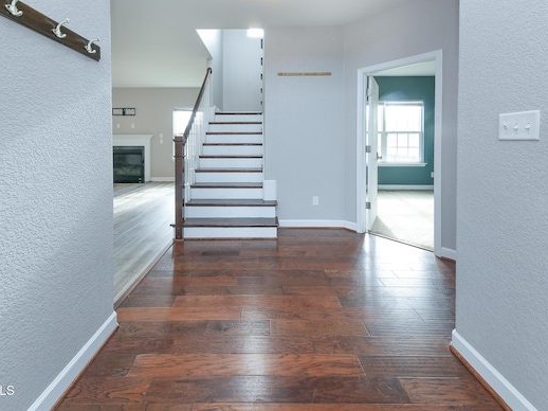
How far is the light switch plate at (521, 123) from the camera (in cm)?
121.3
